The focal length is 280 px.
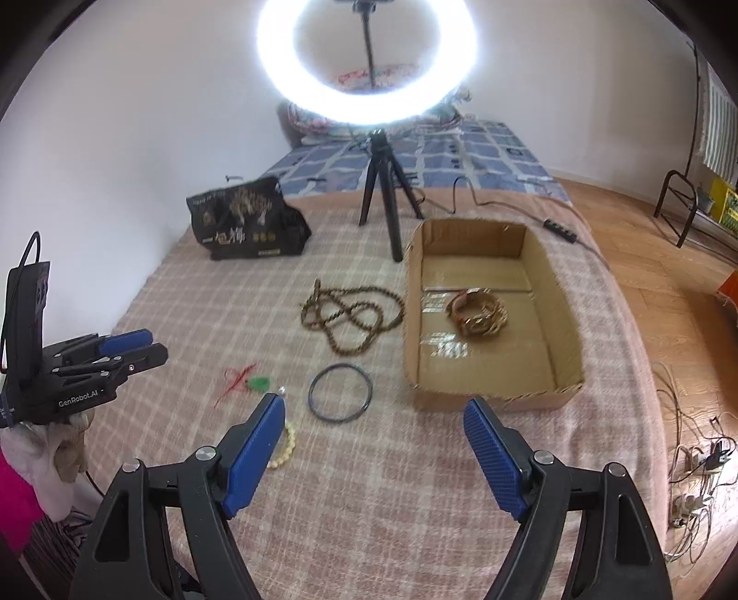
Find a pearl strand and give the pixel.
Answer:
(477,310)

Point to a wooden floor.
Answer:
[682, 277]

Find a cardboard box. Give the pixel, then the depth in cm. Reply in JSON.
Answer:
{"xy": [565, 315], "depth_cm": 25.3}

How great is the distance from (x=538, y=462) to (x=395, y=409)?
22.5 centimetres

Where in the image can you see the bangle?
(341, 391)

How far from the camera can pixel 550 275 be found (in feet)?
0.952

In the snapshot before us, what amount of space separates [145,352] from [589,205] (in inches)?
68.40

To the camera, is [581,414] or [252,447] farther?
[581,414]

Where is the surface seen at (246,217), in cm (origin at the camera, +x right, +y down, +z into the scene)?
(-22.2, -18.5, 44.9)

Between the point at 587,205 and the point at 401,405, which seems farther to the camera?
the point at 587,205

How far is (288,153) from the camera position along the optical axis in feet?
3.563

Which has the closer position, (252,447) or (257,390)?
(252,447)

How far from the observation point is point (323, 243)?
0.490m

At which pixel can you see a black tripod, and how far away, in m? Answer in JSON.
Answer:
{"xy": [390, 209], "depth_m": 0.407}

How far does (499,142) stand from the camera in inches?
34.43

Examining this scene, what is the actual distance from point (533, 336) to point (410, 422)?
0.178 metres

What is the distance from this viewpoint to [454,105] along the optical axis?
845mm

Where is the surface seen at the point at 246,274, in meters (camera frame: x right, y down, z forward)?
(-0.223, -0.083, 0.469)

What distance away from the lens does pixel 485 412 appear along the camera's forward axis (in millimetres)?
88

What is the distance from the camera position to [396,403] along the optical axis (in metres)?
0.284

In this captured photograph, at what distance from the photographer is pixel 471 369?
0.287 meters

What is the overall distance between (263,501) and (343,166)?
0.861m
